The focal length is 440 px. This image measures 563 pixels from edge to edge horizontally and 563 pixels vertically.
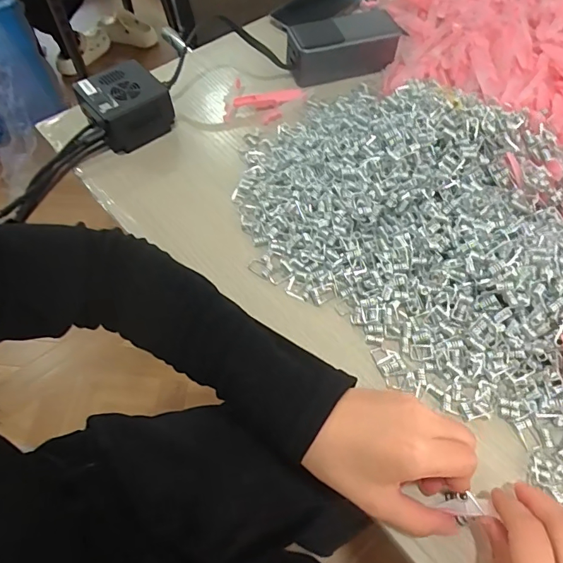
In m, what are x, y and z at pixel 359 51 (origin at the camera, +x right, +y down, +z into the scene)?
(0.090, -0.265, 0.508)

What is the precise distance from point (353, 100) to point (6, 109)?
1.20 metres

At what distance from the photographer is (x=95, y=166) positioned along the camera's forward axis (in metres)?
0.46

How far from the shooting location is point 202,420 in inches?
17.66

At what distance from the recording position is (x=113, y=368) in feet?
3.59

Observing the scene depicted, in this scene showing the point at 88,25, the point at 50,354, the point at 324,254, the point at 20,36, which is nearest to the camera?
the point at 324,254

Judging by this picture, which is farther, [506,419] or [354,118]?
[354,118]

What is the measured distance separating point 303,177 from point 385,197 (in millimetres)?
81

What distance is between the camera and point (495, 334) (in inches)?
14.01

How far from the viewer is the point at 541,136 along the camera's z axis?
43.0 cm

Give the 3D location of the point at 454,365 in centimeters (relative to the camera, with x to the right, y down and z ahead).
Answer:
(13.9, 6.7, 35.3)

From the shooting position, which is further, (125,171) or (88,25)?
(88,25)

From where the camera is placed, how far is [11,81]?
1272 millimetres

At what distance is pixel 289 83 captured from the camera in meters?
0.53

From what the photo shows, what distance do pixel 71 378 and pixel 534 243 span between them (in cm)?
105.6

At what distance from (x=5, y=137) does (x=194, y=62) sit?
3.490 feet

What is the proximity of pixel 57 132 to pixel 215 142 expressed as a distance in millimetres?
176

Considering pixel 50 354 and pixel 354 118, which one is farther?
pixel 50 354

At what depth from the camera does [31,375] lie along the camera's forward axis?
108.5cm

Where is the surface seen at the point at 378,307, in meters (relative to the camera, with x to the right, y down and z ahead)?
(0.083, 0.022, 0.376)

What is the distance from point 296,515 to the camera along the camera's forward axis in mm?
387

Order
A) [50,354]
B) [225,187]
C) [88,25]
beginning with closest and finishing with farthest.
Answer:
1. [225,187]
2. [50,354]
3. [88,25]

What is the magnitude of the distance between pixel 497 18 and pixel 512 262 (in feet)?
1.16
